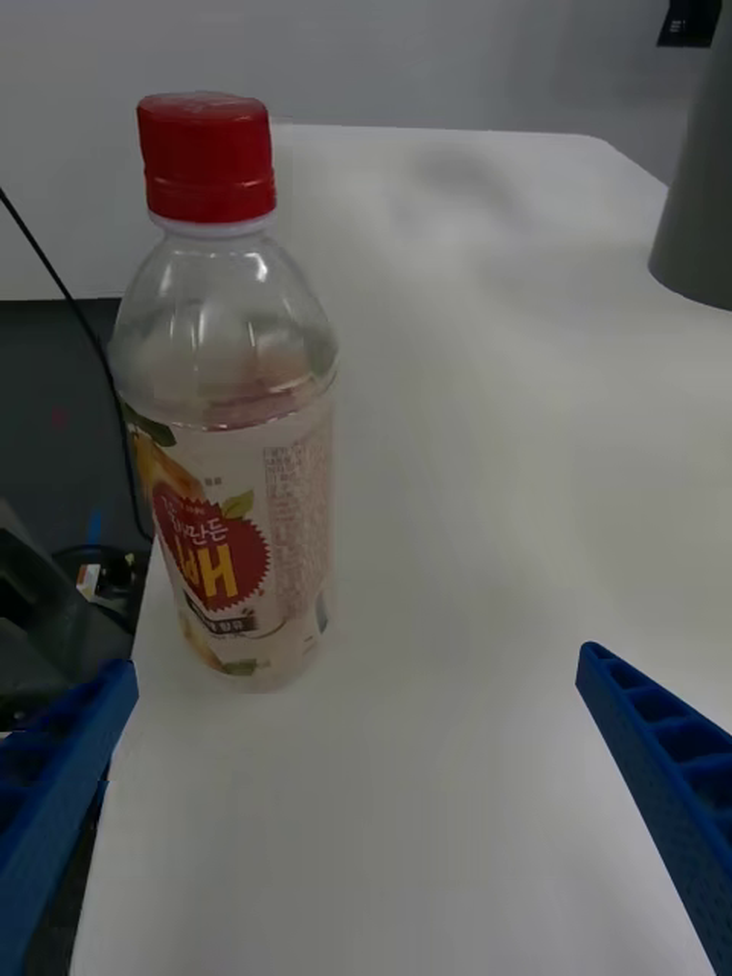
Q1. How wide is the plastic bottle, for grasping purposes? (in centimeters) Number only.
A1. 6

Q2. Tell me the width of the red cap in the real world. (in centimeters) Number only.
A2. 3

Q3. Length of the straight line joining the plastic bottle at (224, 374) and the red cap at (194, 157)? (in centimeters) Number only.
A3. 5

